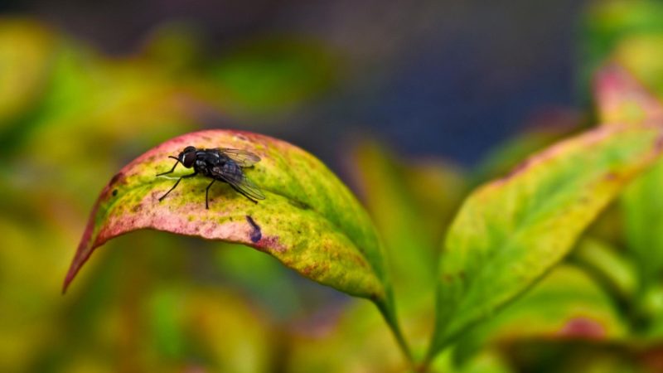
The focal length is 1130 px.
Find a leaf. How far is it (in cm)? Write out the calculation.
Pixel: (265, 225)
Opposite edges: (106, 187), (377, 237)
Apparent size = sqrt((377 - 106)^2 + (237 - 187)^2) = 276 px
Physical size: about 2.0 cm
Distance from the camera = focal length * physical size / apparent size = 1130 * 2.0 / 276 = 8.2 cm
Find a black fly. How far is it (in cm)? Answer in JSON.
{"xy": [219, 169], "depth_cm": 8.8}
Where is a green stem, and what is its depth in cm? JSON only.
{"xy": [394, 326], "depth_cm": 9.2}
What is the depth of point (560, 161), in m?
0.100
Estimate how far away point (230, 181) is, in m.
0.086
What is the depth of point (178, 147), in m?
0.084
